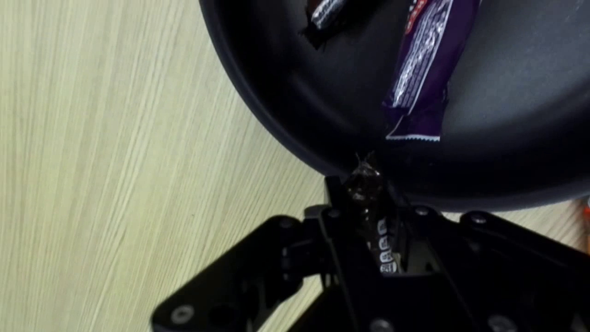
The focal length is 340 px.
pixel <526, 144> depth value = 21 centimetres.
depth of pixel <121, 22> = 28 centimetres.
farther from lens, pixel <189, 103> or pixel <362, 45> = Pixel <189, 103>.
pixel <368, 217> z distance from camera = 15 centimetres.
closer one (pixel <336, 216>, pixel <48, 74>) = Pixel <336, 216>.
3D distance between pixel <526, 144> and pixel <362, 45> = 12 centimetres.
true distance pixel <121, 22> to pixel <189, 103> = 9 centimetres.
